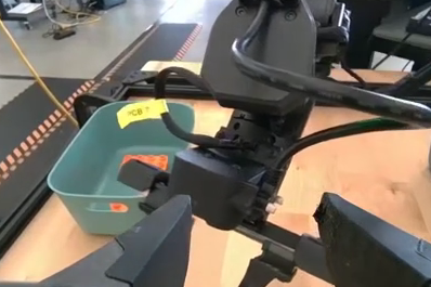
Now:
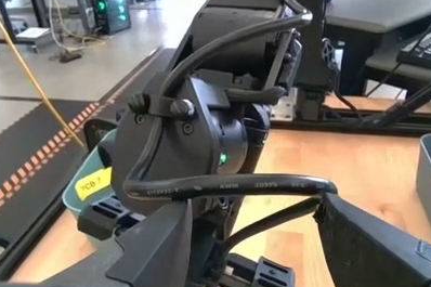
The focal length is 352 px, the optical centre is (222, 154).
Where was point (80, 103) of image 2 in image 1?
[75, 81]
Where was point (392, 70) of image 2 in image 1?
[402, 41]
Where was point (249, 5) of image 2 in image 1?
moved
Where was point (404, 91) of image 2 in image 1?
[411, 63]
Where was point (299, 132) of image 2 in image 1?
hidden
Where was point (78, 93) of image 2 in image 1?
[72, 71]
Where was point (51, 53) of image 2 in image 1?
[44, 30]
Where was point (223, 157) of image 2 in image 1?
moved
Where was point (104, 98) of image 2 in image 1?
[99, 75]
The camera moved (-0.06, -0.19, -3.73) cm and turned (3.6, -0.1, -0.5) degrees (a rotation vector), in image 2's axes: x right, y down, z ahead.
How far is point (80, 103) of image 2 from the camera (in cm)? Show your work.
Same point in image 1: (75, 81)
Lens distortion: small
Corrected for the turn = (75, 81) rotated by (-3.6, 0.1, 0.5) degrees = (78, 103)
Shift in x = 78 - 80 = -2 px, too small to triangulate
Depth by eye ≈ 293.2 cm
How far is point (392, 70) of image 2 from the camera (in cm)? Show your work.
Same point in image 1: (402, 41)
Lens distortion: small
Corrected for the turn = (402, 41) rotated by (-3.6, 0.1, 0.5) degrees = (400, 66)
Shift in x = 400 - 392 = 8 px, too small to triangulate
Depth by eye ≈ 81.7 cm
